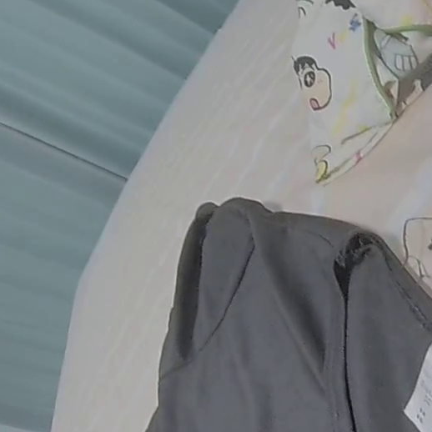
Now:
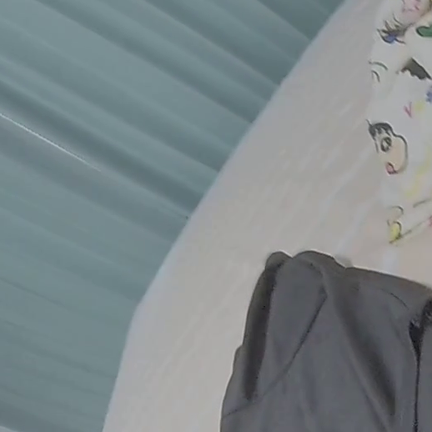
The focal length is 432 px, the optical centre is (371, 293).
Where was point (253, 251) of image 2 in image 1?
[187, 206]
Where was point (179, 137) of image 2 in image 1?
[114, 97]
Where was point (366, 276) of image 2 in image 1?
[294, 219]
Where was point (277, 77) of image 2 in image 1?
[214, 28]
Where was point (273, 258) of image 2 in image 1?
[202, 210]
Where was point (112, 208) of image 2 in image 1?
[49, 176]
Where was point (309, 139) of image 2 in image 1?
[242, 87]
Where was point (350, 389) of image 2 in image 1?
[281, 338]
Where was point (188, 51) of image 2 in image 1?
[119, 6]
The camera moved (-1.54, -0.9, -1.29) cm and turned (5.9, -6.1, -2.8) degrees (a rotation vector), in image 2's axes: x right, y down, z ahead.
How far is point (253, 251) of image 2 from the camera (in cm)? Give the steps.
Match in image 1: (187, 206)
Lens distortion: too large to triangulate
Depth by eye ≈ 55.8 cm
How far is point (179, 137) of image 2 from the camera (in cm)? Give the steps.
Match in image 1: (114, 97)
Lens distortion: too large to triangulate
Depth by eye ≈ 147.2 cm
